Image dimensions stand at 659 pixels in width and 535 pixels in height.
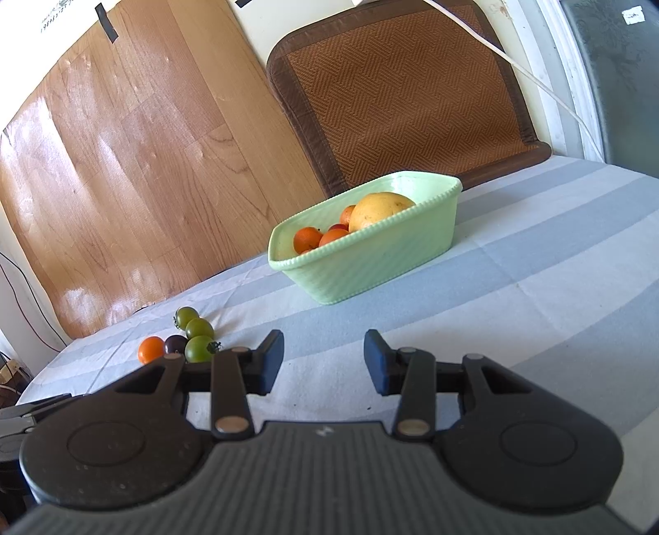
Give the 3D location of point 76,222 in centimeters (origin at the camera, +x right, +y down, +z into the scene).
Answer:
(-52.6, -9.3, 49.1)

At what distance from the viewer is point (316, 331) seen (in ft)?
0.739

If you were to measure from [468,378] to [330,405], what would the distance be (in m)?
0.099

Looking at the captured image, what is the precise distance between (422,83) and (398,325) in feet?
1.245

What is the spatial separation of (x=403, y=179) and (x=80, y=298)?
2.399 feet

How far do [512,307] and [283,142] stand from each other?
39.5 cm

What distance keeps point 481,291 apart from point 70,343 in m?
0.924

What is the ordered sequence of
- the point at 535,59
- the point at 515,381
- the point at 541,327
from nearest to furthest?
the point at 515,381 → the point at 541,327 → the point at 535,59

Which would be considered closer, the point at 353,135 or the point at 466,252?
the point at 466,252

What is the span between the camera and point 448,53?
0.358m

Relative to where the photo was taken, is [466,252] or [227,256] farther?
[227,256]

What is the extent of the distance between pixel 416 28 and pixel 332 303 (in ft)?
1.357

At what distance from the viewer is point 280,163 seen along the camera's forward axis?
454 millimetres

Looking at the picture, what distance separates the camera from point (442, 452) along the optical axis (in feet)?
0.155

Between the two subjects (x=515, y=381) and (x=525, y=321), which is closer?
(x=515, y=381)

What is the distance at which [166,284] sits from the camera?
21.20 inches

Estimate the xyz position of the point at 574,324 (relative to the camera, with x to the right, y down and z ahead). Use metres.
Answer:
(0.132, 0.031, 0.119)

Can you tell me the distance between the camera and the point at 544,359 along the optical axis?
0.377 ft

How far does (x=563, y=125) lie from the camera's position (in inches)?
14.50

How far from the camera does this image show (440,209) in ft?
0.716

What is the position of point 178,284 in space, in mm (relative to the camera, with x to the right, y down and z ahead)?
(-275, 35, 537)

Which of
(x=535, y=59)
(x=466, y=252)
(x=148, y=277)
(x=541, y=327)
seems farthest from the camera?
(x=148, y=277)

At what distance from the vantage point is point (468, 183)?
378mm
